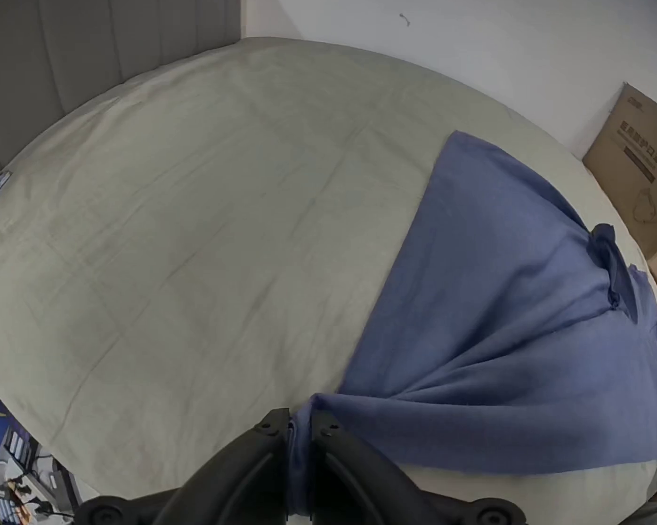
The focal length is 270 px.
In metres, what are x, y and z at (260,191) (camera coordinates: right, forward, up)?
(-0.048, 0.188, 0.053)

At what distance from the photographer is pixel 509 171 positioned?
300 mm

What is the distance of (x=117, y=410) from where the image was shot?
0.09m

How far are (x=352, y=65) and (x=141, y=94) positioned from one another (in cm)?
45.9

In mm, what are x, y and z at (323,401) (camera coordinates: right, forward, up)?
(-1, 109, -62)

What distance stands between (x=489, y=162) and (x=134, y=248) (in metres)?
0.39

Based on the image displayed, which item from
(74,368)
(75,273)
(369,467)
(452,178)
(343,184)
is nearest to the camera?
(369,467)

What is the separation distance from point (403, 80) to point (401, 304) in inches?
23.24

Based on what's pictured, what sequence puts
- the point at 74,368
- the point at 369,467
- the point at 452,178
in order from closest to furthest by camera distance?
the point at 369,467, the point at 74,368, the point at 452,178

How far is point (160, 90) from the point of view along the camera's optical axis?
12.55 inches

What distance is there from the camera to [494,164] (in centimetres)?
30.3

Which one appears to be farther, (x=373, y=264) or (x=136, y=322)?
(x=373, y=264)

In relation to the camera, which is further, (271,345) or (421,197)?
(421,197)

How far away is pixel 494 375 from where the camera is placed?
0.12 metres

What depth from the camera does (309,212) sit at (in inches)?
7.15

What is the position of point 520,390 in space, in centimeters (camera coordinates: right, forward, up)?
(11.5, 11.9, -6.9)

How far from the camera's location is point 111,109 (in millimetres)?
268

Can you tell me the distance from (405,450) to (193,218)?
0.18 m

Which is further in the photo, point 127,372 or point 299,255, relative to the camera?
point 299,255

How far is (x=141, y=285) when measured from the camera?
0.13m

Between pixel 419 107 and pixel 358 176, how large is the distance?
0.932 feet

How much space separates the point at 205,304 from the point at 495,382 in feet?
0.54

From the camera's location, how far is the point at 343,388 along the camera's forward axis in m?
0.12
